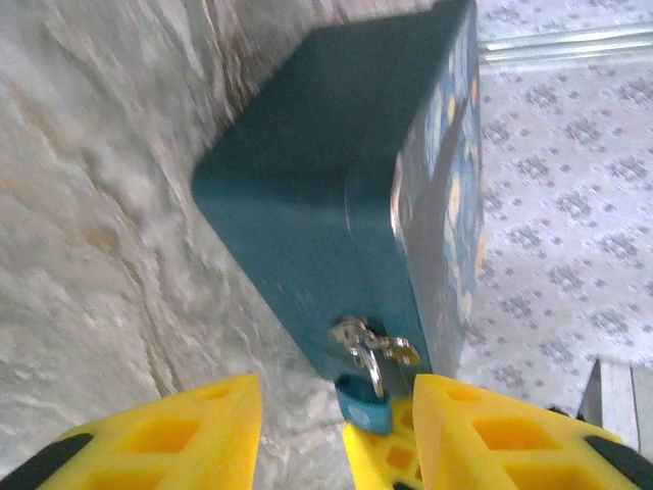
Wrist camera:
range to the padlock at (364, 405): 168 millimetres
distance from camera to the box at (306, 184): 113 millimetres
greater camera distance (point (297, 186), point (634, 295)): Point (634, 295)
camera-to-point (96, 411) distance: 116 millimetres
the padlock at (364, 405) / the box at (306, 184) distance: 103 millimetres
